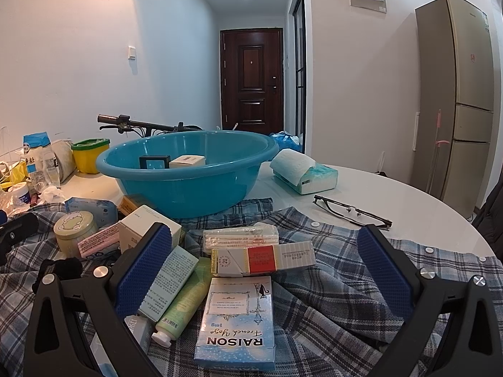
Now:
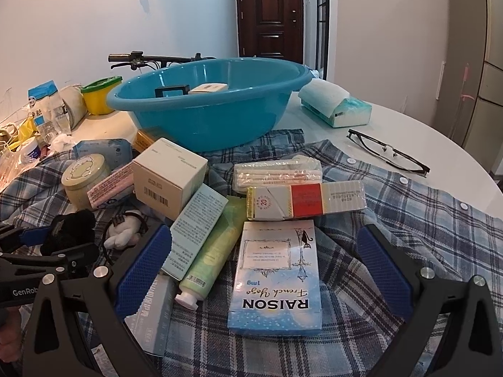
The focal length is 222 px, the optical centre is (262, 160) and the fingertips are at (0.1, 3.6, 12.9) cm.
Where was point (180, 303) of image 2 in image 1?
[156, 341]
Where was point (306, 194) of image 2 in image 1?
[260, 254]
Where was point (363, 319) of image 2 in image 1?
[320, 358]
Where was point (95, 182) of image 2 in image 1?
[84, 236]
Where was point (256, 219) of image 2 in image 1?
[220, 275]
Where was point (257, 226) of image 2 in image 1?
[222, 281]
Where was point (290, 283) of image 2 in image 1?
[247, 325]
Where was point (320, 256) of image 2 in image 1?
[279, 306]
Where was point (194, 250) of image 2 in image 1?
[168, 298]
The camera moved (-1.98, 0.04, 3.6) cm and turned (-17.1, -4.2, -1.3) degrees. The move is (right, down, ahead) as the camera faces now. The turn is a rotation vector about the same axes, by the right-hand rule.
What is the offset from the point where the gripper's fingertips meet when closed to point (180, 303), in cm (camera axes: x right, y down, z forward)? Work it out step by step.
Same point in image 1: (156, 341)
Lens distortion: too large to triangulate
Estimated depth ≈ 12.5 cm
Right of the camera ≈ -5.8 cm
Down from the camera ≈ 10.1 cm
From the fingertips = (right, down, depth) - fingertips = (-5.8, 10.1, 12.5) - (0.1, 3.6, 12.9) = (-5.9, 6.5, -0.4) cm
Is that point where the fingertips would close? no
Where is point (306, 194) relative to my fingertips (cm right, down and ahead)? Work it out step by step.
Same point in image 1: (260, 254)
Lens distortion: small
With the camera's turn undone = (260, 254) rotated by (17.1, 4.2, 1.3) degrees = (275, 183)
Disparity in x = 275 - 306 = -31 px
Pixels from centre = 275 - 262 = 13 px
Depth = (focal length × move right - pixels from centre × move ahead) / disparity = (222 × (-1.98) - 13 × 3.6) / (-31) = (-439.56 - 46.8) / (-31) = -486.36 / (-31) = 15.7 cm
Right of the camera = (x - centre x) × depth / focal length = (306 - 262) × 15.7 / 222 = 3.1 cm
Down from the camera = (y - centre y) × depth / focal length = (194 - 160) × 15.7 / 222 = 2.4 cm
From the fingertips = (right, down, depth) - fingertips = (3.1, 2.4, 15.7) - (0.1, 3.6, 12.9) = (3.0, -1.2, 2.8) cm
Is that point where the fingertips would close? no
